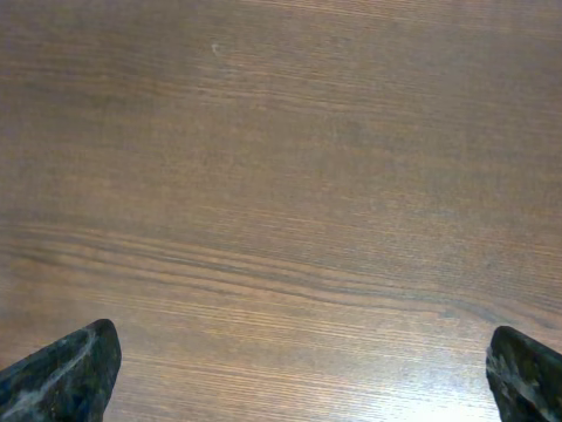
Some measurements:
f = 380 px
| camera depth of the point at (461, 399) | 320 millimetres. |
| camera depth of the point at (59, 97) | 367 millimetres. |
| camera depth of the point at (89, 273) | 348 millimetres. |
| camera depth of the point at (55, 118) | 365 millimetres. |
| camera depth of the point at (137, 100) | 363 millimetres. |
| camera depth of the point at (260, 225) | 345 millimetres. |
